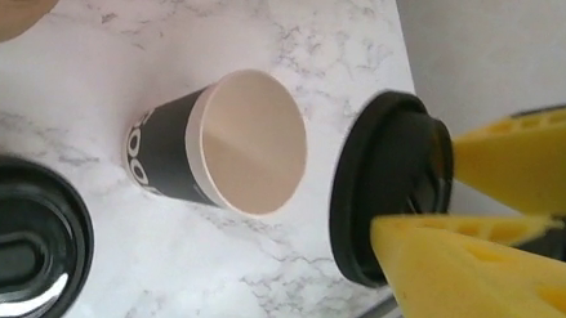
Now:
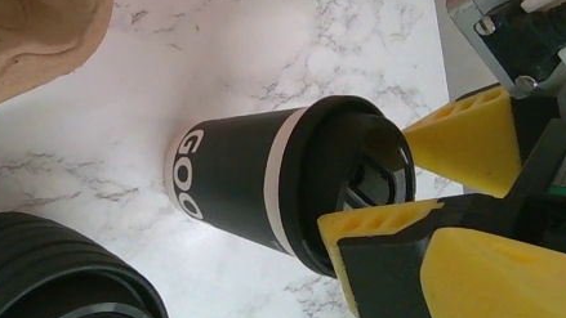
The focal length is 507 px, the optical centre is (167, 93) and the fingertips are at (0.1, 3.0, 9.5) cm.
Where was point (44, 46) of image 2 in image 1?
[8, 0]
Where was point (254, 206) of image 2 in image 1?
[186, 166]
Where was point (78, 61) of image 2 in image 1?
[33, 14]
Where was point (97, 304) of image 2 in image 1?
[24, 184]
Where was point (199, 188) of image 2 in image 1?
[145, 153]
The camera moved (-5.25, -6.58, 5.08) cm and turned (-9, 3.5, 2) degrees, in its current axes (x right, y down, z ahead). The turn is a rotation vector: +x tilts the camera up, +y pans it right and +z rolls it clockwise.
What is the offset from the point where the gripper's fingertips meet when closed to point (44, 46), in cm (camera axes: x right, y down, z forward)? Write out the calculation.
Match in image 1: (8, 0)
Lens distortion: small
With the camera's turn undone = (8, 0) rotated by (9, -3.5, -2) degrees = (-39, -82)
Disparity in y = -82 - 46 = -128 px
Pixels from centre = -82 - 93 = -175 px
Depth = (focal length × move down - pixels from centre × move ahead) / disparity = (507 × (-6.58) - (-175) × 5.08) / (-128) = (-3336.06 - (-889)) / (-128) = -2447.06 / (-128) = 19.1 cm
Right of the camera = (x - centre x) × depth / focal length = (44 - 167) × 19.1 / 507 = -4.6 cm
Down from the camera = (y - centre y) × depth / focal length = (46 - 93) × 19.1 / 507 = -1.8 cm
Offset = (right, down, depth) - fingertips = (-4.6, -1.8, 19.1) - (0.1, 3.0, 9.5) = (-4.7, -4.8, 9.6) cm
Between the fingers? no
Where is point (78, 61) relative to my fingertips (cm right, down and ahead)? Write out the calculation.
Match in image 1: (33, 14)
Lens distortion: small
With the camera's turn undone = (33, 14) rotated by (9, -3.5, -2) degrees = (-11, -67)
Disparity in y = -67 - 61 = -128 px
Pixels from centre = -67 - 93 = -160 px
Depth = (focal length × move down - pixels from centre × move ahead) / disparity = (507 × (-6.58) - (-160) × 5.08) / (-128) = (-3336.06 - (-812.8)) / (-128) = -2523.26 / (-128) = 19.7 cm
Right of the camera = (x - centre x) × depth / focal length = (78 - 167) × 19.7 / 507 = -3.5 cm
Down from the camera = (y - centre y) × depth / focal length = (61 - 93) × 19.7 / 507 = -1.2 cm
Offset = (right, down, depth) - fingertips = (-3.5, -1.2, 19.7) - (0.1, 3.0, 9.5) = (-3.6, -4.2, 10.2) cm
Between the fingers? no
